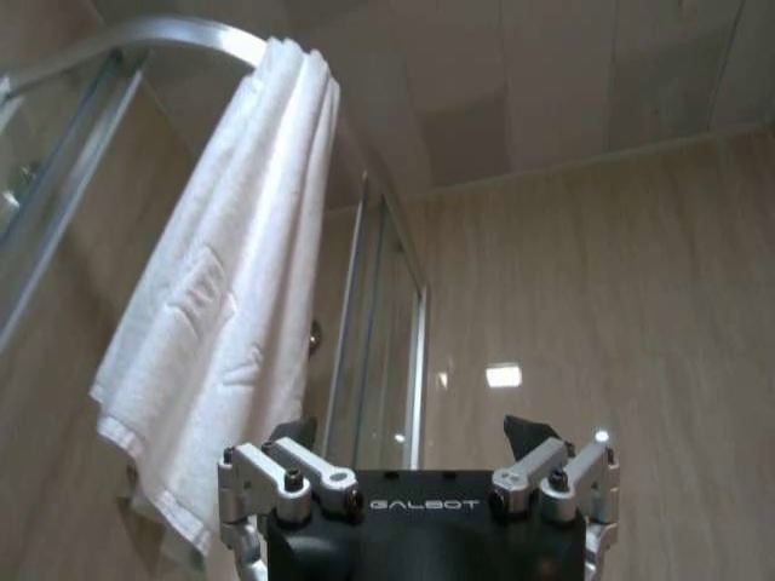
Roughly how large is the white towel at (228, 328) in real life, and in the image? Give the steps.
Physical span ≈ 67.9 cm
Opposite edges: (147, 497), (338, 102)
Apparent span = √((338 - 147)² + (497 - 102)²) = 439 px
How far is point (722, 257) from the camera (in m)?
1.147
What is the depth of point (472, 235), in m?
1.447
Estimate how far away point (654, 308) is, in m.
1.137
